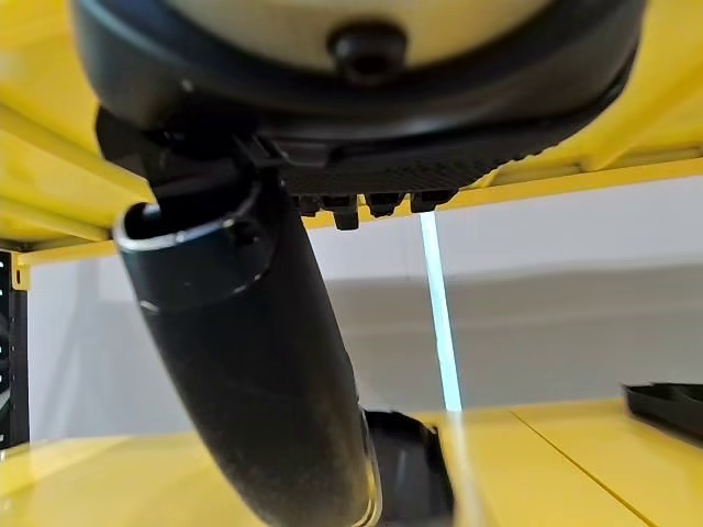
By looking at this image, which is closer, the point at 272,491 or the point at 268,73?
the point at 268,73

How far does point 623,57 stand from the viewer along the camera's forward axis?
54mm

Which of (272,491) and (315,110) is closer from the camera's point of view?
(315,110)

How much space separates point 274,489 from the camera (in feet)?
0.25

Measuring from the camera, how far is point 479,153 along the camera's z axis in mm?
66

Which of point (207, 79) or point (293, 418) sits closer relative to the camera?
point (207, 79)

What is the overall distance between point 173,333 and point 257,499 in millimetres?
44

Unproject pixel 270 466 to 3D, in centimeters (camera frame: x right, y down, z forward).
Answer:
(-1.8, 4.3, 7.4)

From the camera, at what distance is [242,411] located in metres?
0.07

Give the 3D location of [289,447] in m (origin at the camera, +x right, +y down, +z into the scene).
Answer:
(-0.013, 0.039, 0.074)

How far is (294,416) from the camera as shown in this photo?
72 mm

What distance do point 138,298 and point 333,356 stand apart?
0.137ft

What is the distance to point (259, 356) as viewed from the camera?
0.07 metres

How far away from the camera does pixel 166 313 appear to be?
0.06 meters

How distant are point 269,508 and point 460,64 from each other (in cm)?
9.9

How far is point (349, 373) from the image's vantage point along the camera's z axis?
0.274ft

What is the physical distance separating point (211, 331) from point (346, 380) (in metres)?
0.03

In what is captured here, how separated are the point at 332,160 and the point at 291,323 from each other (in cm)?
3.4

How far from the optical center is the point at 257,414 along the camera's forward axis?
0.07 m

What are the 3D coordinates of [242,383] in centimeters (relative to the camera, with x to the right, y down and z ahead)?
(-2.2, 2.2, 6.8)
